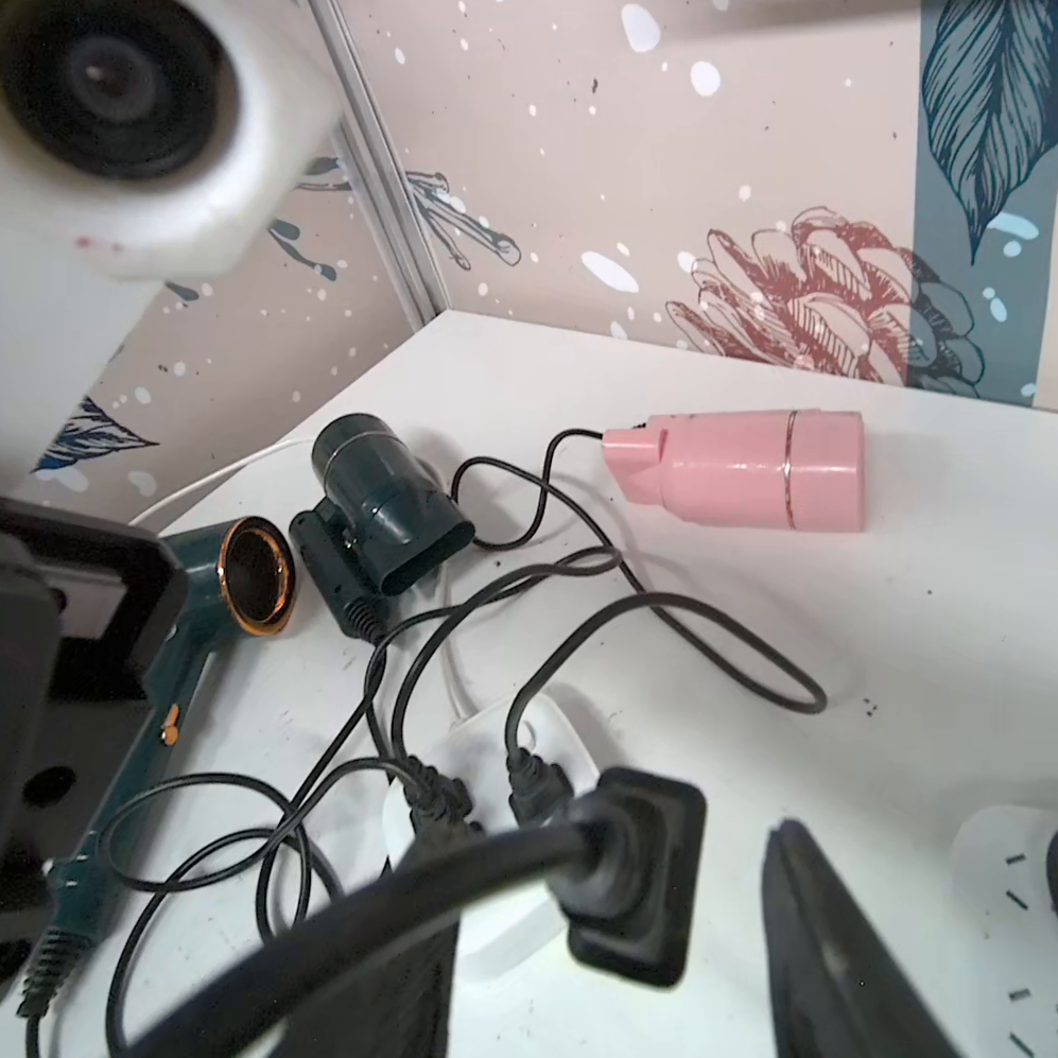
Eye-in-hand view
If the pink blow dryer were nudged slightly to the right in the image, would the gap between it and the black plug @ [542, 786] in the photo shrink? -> no
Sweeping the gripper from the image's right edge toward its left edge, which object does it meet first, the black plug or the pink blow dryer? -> the pink blow dryer
